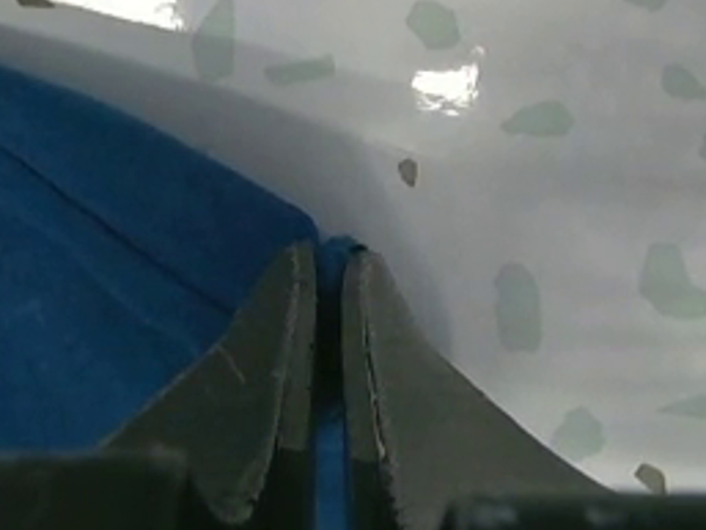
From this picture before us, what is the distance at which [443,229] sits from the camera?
184 mm

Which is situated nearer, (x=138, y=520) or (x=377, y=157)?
(x=138, y=520)

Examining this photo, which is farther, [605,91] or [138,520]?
[605,91]

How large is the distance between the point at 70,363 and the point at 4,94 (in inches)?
1.94

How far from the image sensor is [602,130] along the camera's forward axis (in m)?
0.17

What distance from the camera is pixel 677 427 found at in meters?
0.21

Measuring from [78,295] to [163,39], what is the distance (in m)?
0.05

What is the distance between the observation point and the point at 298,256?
141 millimetres

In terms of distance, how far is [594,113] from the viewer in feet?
0.57

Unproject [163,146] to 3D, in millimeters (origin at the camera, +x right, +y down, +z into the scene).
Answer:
(-30, -19, 170)

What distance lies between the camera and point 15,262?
0.18 metres

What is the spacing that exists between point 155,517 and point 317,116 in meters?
0.14

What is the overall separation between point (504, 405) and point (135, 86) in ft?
0.30

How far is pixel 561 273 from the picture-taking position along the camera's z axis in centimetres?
19.0

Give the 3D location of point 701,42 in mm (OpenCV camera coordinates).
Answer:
(55, -35, 167)

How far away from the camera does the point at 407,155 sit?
176 millimetres

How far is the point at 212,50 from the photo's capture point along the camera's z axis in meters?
0.17

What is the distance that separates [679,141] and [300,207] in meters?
0.06

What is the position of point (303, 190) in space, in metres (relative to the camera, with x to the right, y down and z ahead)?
(-0.008, -0.013, 0.179)

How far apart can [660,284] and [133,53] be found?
9.9 cm
